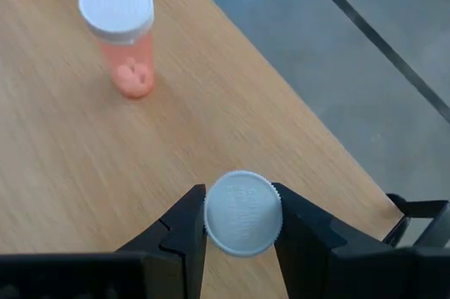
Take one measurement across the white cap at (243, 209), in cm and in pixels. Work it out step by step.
Real size ≈ 2.6 cm
Edges: (243, 171), (243, 256)
Size in pixels = 256 - 171 = 85 px
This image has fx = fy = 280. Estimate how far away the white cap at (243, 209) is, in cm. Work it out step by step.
Distance = focal length * real size / size in pixels = 280 * 2.6 / 85 = 8.6 cm
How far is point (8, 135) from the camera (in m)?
0.14
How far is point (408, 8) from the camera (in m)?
1.35
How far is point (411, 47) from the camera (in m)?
1.29
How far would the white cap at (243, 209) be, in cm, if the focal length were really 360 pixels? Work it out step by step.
Distance = focal length * real size / size in pixels = 360 * 2.6 / 85 = 11.0 cm
